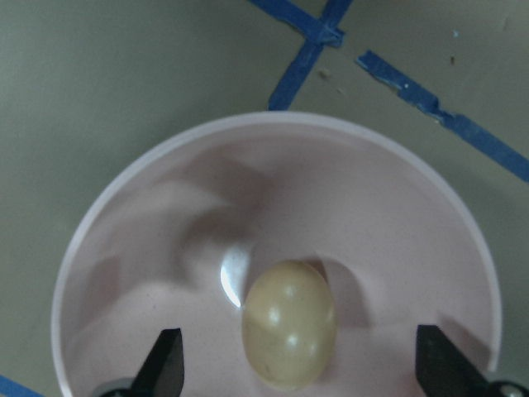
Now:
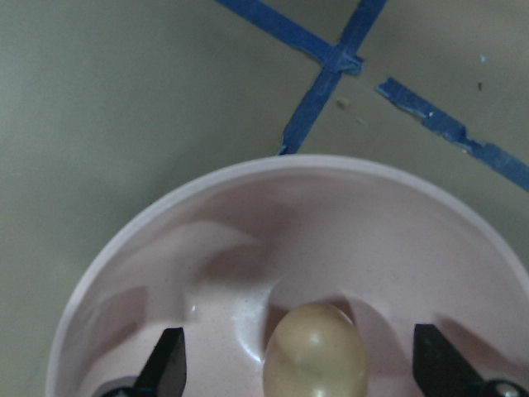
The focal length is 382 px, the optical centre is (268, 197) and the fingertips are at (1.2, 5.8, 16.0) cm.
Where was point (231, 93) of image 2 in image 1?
[220, 61]
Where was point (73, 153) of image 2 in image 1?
[72, 116]
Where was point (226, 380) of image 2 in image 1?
[213, 328]
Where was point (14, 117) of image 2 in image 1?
[16, 82]
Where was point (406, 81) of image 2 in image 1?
[384, 54]
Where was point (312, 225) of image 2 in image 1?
[293, 186]
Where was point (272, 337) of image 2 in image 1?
[250, 294]
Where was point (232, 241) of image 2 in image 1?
[216, 202]
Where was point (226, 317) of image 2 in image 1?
[212, 272]
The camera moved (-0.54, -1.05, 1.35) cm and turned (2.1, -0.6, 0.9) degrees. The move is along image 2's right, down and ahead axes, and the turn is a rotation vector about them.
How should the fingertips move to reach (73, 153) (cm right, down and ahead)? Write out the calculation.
In image 1: (72, 116)
Lens distortion: small
Without the rotation = (72, 116) rotated by (-2.1, 0.6, -0.9) degrees = (77, 134)
Disparity in y = 134 - 153 = -19 px
Pixels from centre = 134 - 197 = -63 px
Depth = (focal length * move down - pixels from centre * move ahead) / disparity = (382 * (-1.05) - (-63) * 1.35) / (-19) = (-401.1 - (-85.05)) / (-19) = -316.05 / (-19) = 16.6 cm
Right of the camera = (x - centre x) * depth / focal length = (73 - 268) * 16.6 / 382 = -8.5 cm
Down from the camera = (y - centre y) * depth / focal length = (153 - 197) * 16.6 / 382 = -1.9 cm
From the fingertips = (right, down, depth) - fingertips = (-8.5, -1.9, 16.6) - (1.2, 5.8, 16.0) = (-9.7, -7.7, 0.6) cm
Between the fingers? no
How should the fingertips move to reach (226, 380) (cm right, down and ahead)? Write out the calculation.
In image 1: (213, 328)
Lens distortion: small
Without the rotation = (213, 328) rotated by (-2.1, 0.6, -0.9) degrees = (219, 344)
Disparity in y = 344 - 380 = -36 px
Pixels from centre = 344 - 197 = 147 px
Depth = (focal length * move down - pixels from centre * move ahead) / disparity = (382 * (-1.05) - 147 * 1.35) / (-36) = (-401.1 - 198.45) / (-36) = -599.55 / (-36) = 16.7 cm
Right of the camera = (x - centre x) * depth / focal length = (226 - 268) * 16.7 / 382 = -1.8 cm
Down from the camera = (y - centre y) * depth / focal length = (380 - 197) * 16.7 / 382 = 8.0 cm
From the fingertips = (right, down, depth) - fingertips = (-1.8, 8.0, 16.7) - (1.2, 5.8, 16.0) = (-3.0, 2.2, 0.7) cm
Between the fingers? no
